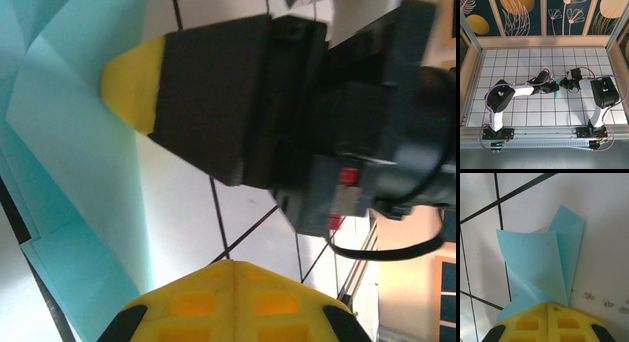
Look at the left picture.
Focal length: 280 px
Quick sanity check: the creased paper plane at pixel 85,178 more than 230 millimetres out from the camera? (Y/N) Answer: N
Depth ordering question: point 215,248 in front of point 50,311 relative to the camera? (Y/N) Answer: N
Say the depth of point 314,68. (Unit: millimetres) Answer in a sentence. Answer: The camera is 97 millimetres from point 314,68.
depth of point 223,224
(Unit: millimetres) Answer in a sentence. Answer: It's about 187 millimetres away.
